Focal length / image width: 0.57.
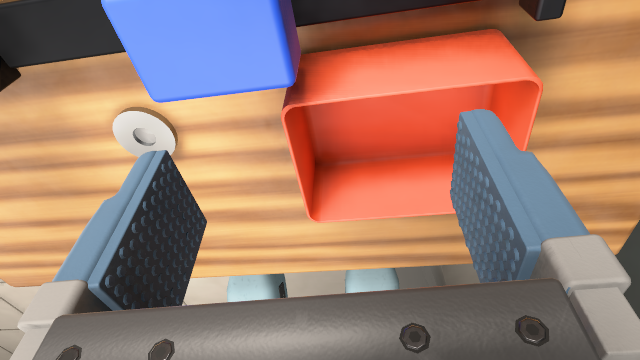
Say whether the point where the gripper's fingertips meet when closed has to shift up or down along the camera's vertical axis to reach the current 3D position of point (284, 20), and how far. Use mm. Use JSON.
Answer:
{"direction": "up", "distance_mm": 90}

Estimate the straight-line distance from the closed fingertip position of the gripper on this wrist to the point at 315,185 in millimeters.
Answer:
246

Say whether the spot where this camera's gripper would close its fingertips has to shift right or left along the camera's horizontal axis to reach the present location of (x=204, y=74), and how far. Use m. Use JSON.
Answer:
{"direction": "left", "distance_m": 0.071}

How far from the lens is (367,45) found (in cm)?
31.9

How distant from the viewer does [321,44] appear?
321 mm

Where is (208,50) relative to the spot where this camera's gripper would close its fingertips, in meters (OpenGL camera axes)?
(-0.065, 0.075, -0.088)

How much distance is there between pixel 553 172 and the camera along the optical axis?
407 millimetres

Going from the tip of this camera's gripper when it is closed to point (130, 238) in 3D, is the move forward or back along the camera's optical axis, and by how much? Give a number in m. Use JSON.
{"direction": "back", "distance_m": 0.031}

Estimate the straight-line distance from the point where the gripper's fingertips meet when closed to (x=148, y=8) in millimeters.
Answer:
150

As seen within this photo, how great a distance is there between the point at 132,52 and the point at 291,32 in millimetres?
97

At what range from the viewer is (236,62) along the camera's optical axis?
0.733 ft

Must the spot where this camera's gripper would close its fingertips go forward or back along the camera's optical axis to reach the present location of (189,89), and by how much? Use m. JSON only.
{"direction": "forward", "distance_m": 0.106}

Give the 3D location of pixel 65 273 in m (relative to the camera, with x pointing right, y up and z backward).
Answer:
(-0.062, -0.023, -0.090)

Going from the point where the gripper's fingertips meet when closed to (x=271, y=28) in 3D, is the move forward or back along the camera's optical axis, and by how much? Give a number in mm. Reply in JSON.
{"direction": "forward", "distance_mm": 77}

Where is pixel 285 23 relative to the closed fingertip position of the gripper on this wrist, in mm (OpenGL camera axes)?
(-19, 89, -84)

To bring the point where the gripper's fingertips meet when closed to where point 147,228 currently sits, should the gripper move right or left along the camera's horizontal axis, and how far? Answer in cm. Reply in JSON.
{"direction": "left", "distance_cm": 4.9}

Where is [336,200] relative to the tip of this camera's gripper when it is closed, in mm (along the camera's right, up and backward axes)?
(18, -22, -231)

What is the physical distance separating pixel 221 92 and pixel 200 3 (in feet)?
0.179

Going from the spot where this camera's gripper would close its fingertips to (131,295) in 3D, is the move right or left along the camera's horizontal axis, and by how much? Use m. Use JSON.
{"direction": "left", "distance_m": 0.048}

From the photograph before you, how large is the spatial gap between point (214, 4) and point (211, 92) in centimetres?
5.6
